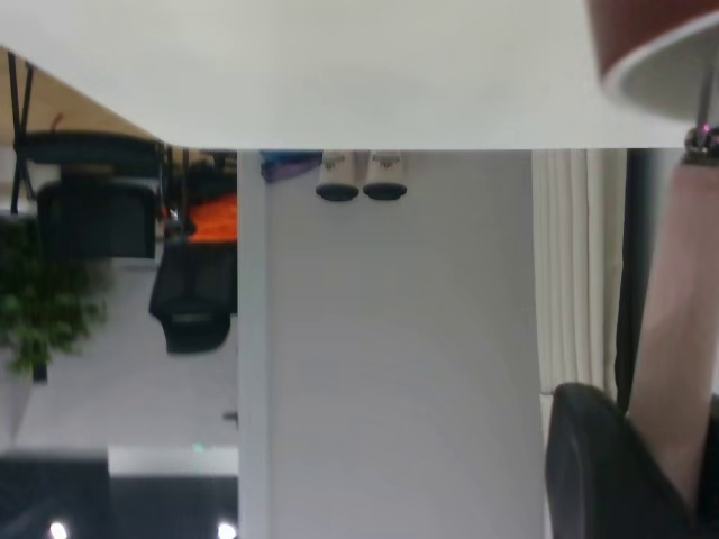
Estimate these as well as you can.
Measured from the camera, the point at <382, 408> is 1.53 m away.
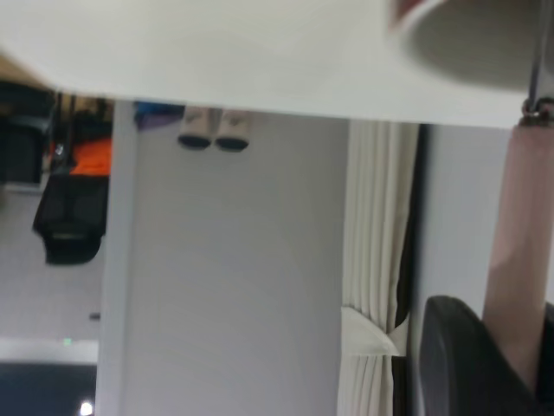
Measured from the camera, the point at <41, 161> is 3.14 m away.
